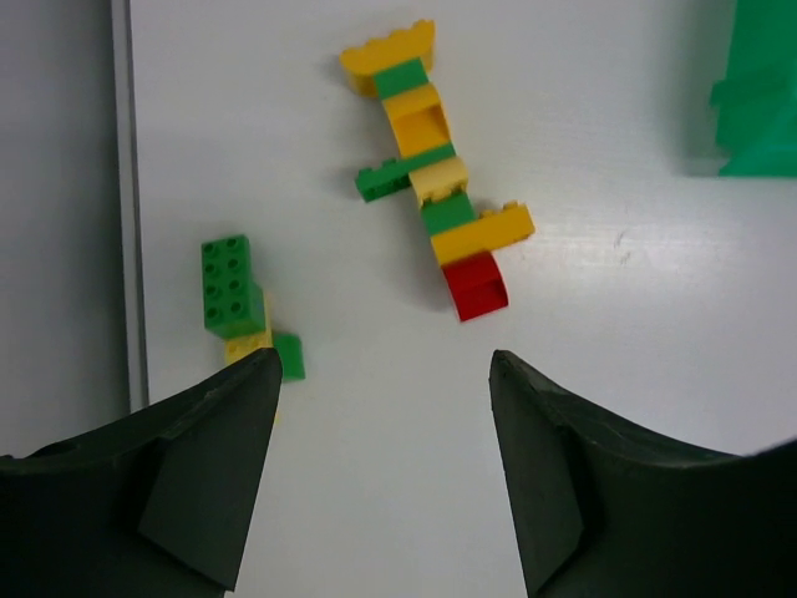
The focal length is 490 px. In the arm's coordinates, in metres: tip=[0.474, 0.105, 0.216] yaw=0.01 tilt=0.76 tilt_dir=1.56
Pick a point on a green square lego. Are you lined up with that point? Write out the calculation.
Green square lego: pixel (452, 212)
Going straight down, the gripper lands at: (391, 291)
Gap right in the image: about 0.040 m
Gap up in the image: about 0.054 m
Image right, in the arm's axes = (cos(yaw), sin(yaw)) = (cos(0.01), sin(0.01)) = (1.000, 0.010)
Image up, in the arm's axes = (-sin(yaw), cos(yaw)) = (-0.010, 1.000)
Move = gap right * image right + gap up * image up = 0.040 * (1.000, 0.010) + 0.054 * (-0.010, 1.000) = (0.039, 0.054) m
Target = tip + move = (0.474, 0.105) + (0.039, 0.054) = (0.513, 0.159) m
Length of the move = sqrt(0.039^2 + 0.054^2) = 0.067 m
Lined up (within 0.02 m)? 0.067 >= 0.02, so no
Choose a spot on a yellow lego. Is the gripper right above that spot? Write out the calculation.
Yellow lego: pixel (405, 44)
Going straight down, the gripper lands at: (391, 291)
Gap right in the image: about 0.012 m
Gap up in the image: about 0.157 m
Image right, in the arm's axes = (cos(yaw), sin(yaw)) = (cos(0.01), sin(0.01)) = (1.000, 0.010)
Image up, in the arm's axes = (-sin(yaw), cos(yaw)) = (-0.010, 1.000)
Move = gap right * image right + gap up * image up = 0.012 * (1.000, 0.010) + 0.157 * (-0.010, 1.000) = (0.010, 0.157) m
Target = tip + move = (0.474, 0.105) + (0.010, 0.157) = (0.484, 0.262) m
Length of the move = sqrt(0.010^2 + 0.157^2) = 0.157 m
Lined up (within 0.02 m)? 0.157 >= 0.02, so no
